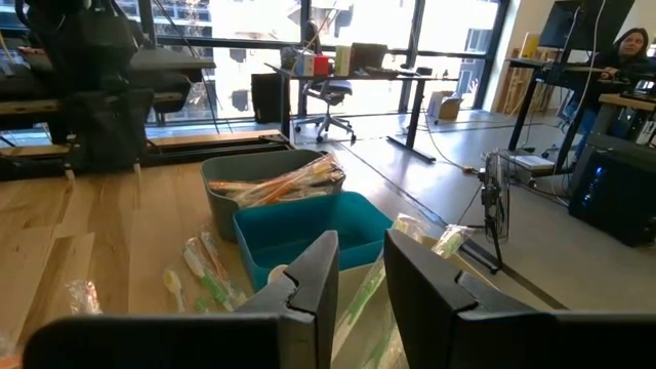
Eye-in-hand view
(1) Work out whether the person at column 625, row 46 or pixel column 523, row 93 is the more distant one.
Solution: pixel column 523, row 93
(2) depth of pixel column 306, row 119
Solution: ~3.63 metres
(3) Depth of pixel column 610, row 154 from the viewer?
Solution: ~2.20 metres
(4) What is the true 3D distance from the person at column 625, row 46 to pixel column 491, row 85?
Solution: ~2.46 metres
